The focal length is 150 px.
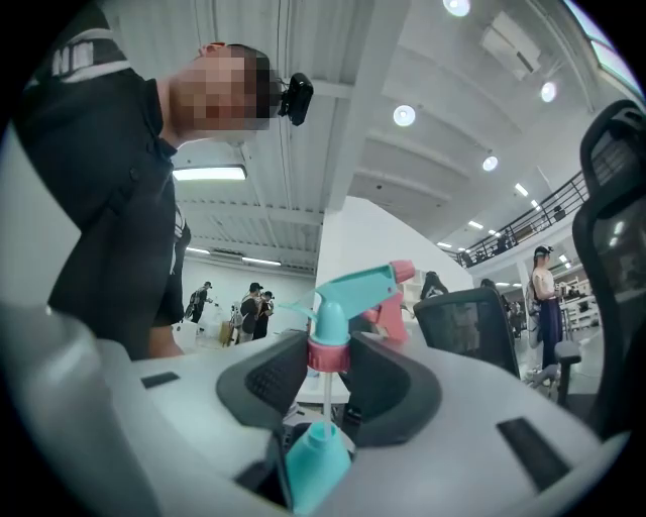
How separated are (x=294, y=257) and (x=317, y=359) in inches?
172.68

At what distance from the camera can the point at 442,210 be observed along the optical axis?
541.8cm

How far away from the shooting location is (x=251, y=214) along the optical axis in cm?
253.5

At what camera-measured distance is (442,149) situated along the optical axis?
3567mm

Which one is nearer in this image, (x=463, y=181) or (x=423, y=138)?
(x=423, y=138)

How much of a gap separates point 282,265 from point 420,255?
12.743 ft

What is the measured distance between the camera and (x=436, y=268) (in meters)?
3.065

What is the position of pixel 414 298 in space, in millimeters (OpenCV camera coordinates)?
(1545, 772, 2537)

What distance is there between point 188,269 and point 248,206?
4.027 metres

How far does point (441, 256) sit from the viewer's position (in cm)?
323.2

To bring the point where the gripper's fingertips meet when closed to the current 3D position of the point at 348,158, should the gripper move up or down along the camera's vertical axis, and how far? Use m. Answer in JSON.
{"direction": "up", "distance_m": 1.039}

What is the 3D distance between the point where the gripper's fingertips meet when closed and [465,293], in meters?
0.509

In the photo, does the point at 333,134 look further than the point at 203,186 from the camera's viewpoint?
No

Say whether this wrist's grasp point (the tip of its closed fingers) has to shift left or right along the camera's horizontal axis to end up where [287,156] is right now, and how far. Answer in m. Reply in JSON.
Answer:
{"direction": "left", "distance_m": 0.512}

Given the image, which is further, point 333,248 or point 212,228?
point 212,228

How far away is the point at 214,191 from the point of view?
7.158 feet

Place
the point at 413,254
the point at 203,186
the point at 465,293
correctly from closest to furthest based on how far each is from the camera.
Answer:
1. the point at 465,293
2. the point at 203,186
3. the point at 413,254

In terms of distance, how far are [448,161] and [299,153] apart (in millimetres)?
5261

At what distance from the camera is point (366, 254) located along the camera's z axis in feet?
9.551

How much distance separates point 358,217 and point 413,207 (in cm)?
381.7

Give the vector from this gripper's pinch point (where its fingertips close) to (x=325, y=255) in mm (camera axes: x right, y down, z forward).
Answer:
(-47, -57, 1784)

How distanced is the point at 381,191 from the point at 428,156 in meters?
2.058

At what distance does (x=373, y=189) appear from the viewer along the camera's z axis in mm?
5245

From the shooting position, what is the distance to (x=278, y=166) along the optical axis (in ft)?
5.794

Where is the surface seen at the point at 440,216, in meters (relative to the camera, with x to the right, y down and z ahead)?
(4.685, -1.684, 5.534)

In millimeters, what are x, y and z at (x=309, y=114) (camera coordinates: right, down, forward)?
(-201, -1383, 1163)

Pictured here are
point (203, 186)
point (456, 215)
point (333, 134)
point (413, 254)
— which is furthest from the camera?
point (456, 215)
